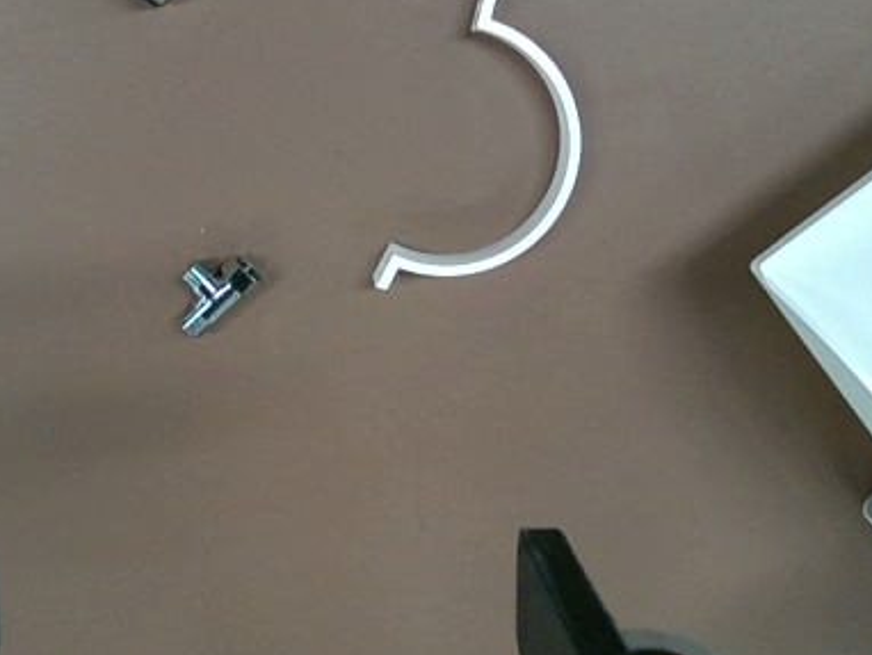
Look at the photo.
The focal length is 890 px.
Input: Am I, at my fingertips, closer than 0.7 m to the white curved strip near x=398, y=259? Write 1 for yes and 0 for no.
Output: 1
